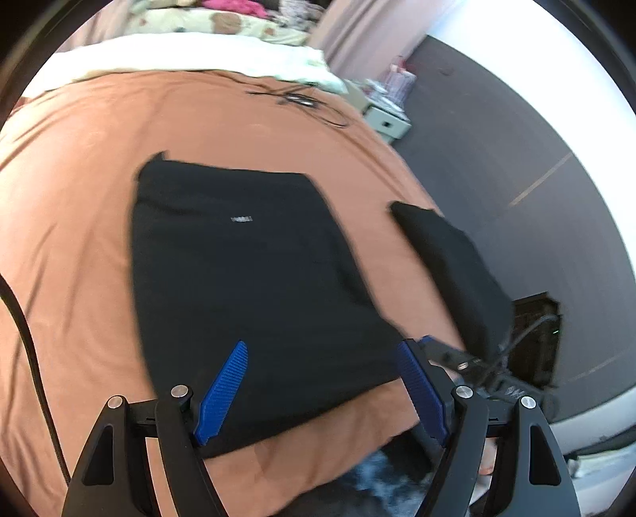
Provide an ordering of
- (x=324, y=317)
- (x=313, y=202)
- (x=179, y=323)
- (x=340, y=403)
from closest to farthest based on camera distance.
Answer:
(x=179, y=323) → (x=340, y=403) → (x=324, y=317) → (x=313, y=202)

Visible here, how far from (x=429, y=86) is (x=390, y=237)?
1.537 meters

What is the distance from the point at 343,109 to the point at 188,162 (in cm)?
67.7

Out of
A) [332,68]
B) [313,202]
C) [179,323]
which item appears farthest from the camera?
[332,68]

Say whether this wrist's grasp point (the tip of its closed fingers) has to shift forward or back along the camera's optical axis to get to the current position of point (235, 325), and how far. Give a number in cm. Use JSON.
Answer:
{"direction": "forward", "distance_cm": 10.4}

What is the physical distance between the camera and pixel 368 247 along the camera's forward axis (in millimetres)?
410

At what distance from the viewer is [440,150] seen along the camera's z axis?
49.62 inches

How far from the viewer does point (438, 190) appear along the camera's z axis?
4.440 ft

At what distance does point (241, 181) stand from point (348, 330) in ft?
0.845

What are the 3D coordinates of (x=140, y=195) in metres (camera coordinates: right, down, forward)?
(-0.235, -0.104, 0.241)

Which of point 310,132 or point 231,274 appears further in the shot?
point 310,132

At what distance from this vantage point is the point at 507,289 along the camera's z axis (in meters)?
1.103

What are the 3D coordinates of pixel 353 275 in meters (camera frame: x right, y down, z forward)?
(0.046, 0.001, 0.340)

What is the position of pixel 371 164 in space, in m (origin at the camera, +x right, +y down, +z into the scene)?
(0.137, -0.299, 0.594)

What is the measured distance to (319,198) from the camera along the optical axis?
15.45 inches

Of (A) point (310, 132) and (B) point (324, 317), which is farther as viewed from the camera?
(A) point (310, 132)

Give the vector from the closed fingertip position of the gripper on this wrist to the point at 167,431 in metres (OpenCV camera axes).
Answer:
(-0.045, 0.012, -0.081)

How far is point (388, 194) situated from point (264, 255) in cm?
38.3

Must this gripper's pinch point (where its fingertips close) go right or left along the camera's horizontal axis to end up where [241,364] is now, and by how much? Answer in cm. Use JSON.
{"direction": "left", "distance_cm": 3.7}

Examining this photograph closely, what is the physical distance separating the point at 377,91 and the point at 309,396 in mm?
1613

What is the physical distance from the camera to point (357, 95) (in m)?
1.173

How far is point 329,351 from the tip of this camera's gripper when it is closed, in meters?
0.145

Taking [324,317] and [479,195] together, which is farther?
[479,195]

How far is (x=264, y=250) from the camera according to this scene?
302 millimetres

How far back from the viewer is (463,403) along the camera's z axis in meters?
0.062

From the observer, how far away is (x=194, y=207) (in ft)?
0.907

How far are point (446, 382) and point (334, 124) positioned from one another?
742 millimetres
